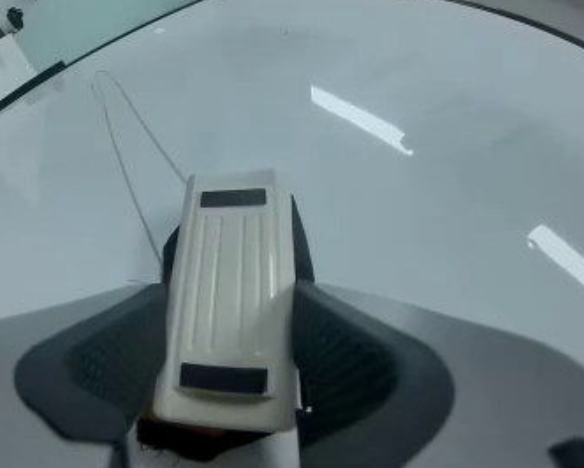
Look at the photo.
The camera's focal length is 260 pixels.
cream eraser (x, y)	column 233, row 299
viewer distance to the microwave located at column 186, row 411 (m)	microwave not found
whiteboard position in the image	column 451, row 183
